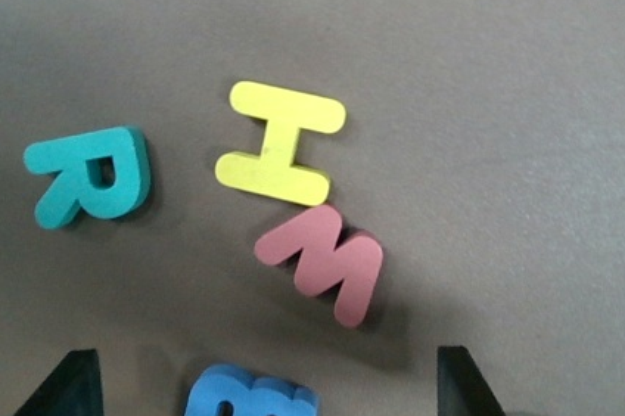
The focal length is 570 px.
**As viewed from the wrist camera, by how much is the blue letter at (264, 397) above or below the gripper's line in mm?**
10 millimeters down

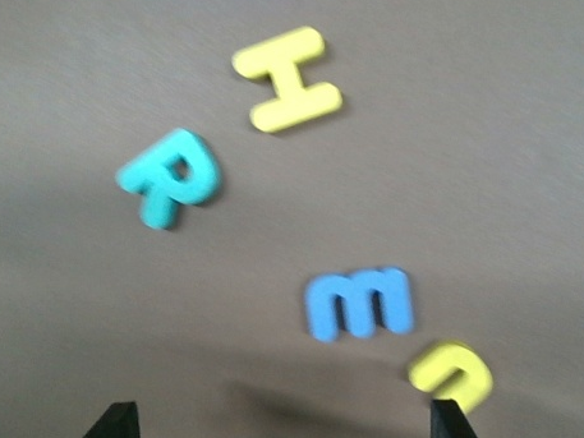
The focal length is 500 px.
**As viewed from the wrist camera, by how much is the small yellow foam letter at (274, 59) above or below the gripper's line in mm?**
117 millimeters up

